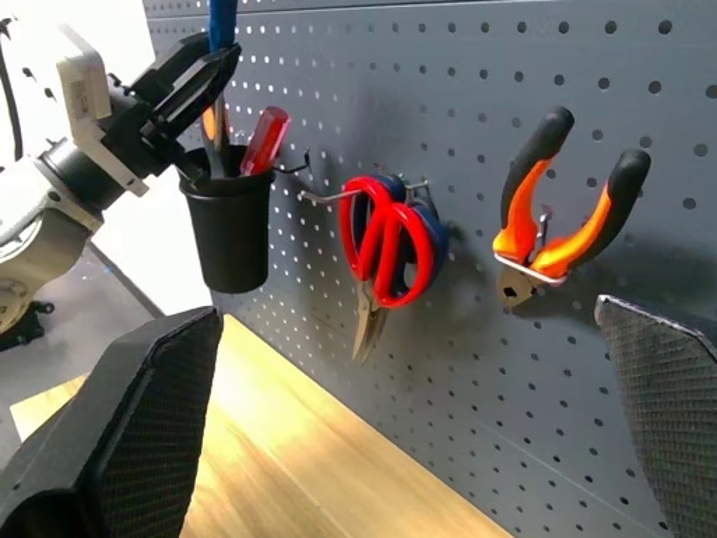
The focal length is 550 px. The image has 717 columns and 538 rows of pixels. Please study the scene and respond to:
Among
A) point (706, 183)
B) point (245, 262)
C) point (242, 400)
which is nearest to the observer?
point (706, 183)

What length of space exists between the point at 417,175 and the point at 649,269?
16.7cm

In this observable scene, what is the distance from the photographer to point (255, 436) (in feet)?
1.858

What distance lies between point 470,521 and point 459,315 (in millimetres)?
182

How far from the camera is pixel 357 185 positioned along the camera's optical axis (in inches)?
14.04

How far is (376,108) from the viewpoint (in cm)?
39.1

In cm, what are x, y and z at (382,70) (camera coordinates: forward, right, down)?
(37.3, 1.6, -13.5)

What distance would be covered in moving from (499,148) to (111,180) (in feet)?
0.773

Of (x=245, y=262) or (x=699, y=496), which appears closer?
(x=699, y=496)

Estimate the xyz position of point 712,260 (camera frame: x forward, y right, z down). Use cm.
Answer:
(24.9, 16.3, -0.4)

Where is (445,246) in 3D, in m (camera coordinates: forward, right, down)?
(0.359, 0.056, -0.015)

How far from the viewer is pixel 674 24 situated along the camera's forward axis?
229 millimetres

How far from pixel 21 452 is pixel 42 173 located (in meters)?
0.304

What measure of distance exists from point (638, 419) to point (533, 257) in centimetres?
21.6

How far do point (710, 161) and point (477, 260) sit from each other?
6.05 inches

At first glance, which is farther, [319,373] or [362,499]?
[319,373]

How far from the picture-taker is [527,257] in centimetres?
28.6

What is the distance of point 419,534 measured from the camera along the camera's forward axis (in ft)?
1.456

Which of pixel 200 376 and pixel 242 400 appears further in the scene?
pixel 242 400

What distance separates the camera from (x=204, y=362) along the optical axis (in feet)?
0.310

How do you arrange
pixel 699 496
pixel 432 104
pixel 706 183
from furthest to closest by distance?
pixel 432 104 > pixel 706 183 > pixel 699 496

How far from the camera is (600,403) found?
33.3cm

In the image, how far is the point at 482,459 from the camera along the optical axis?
456mm
